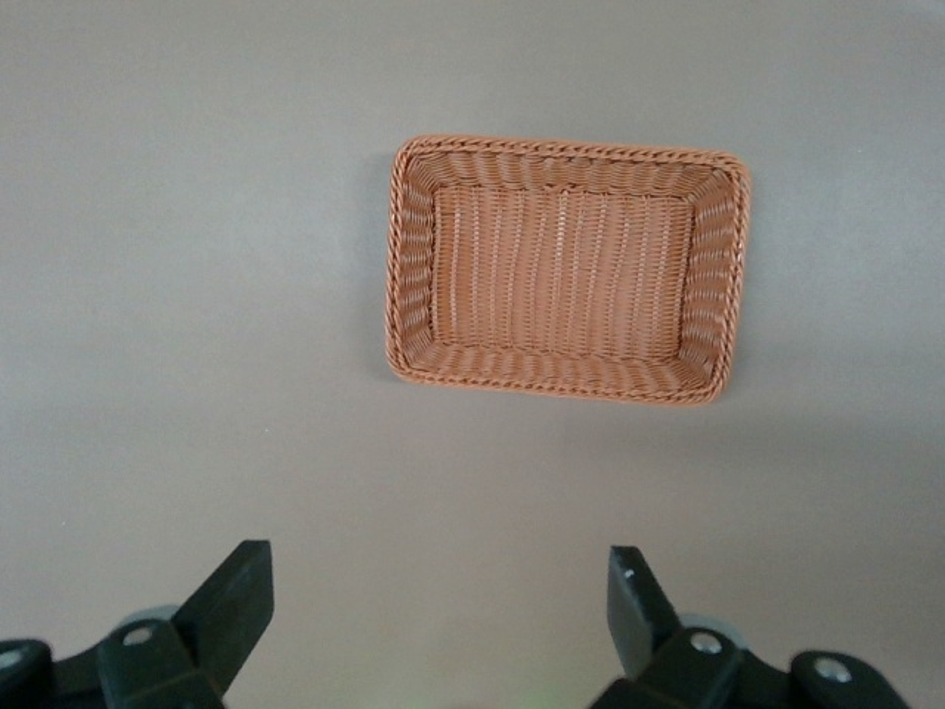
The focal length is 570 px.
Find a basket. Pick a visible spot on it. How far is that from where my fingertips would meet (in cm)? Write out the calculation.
Where the fingertips would meet: at (441, 577), depth ≈ 16.4 cm
Basket: at (569, 269), depth ≈ 61.8 cm
Forward = object depth - fingertip depth = 61.8 - 16.4 = 45.4 cm
Right of the fingertips ≈ 11.0 cm
Down from the fingertips ≈ -16.0 cm
Total distance = sqrt(forward^2 + right^2 + down^2) = sqrt(45.4^2 + 11.0^2 + (-16.0)^2) = 49.4 cm
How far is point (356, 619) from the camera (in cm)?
69.8
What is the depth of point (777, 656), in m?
0.660
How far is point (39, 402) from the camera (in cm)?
69.3
